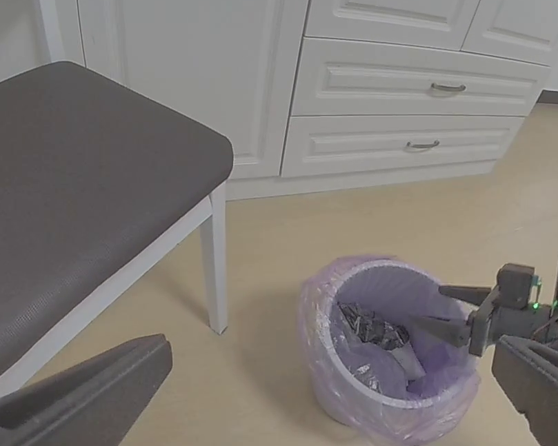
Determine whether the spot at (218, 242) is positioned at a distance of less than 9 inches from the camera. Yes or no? No
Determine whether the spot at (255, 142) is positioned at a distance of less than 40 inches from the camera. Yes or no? Yes
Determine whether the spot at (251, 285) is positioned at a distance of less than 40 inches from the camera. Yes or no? Yes
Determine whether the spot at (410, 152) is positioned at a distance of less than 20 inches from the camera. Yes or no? No
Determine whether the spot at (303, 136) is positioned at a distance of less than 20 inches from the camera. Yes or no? No
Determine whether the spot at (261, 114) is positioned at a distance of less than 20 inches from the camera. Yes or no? No
